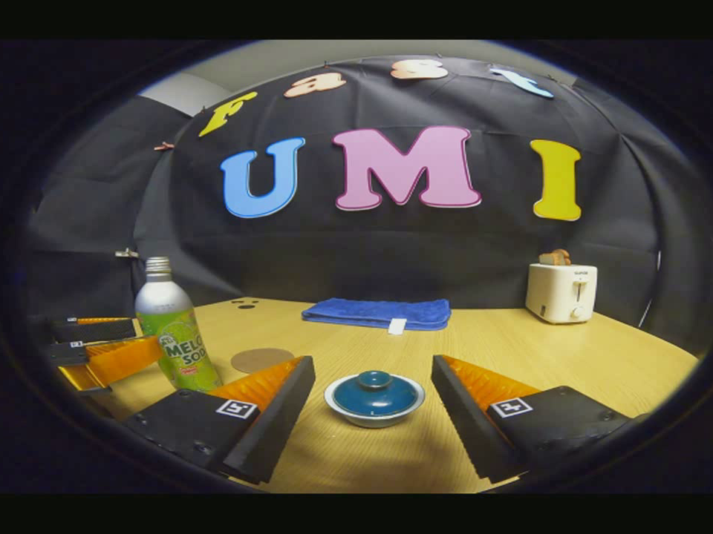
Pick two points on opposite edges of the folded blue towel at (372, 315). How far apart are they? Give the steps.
Real size ~ 34.2 cm
Opposite edges: (301, 315), (449, 317)
Size in the image = sqrt((449 - 301)**2 + (317 - 315)**2) = 148 px
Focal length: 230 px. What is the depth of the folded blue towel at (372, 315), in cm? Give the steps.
Depth = focal length * real size / size in the image = 230 * 34.2 / 148 = 53.1 cm
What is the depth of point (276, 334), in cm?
41.0
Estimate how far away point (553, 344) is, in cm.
28.6
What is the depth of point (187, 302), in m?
0.169
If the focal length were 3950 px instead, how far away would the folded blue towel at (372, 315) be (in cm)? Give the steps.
Depth = focal length * real size / size in the image = 3950 * 34.2 / 148 = 912.8 cm
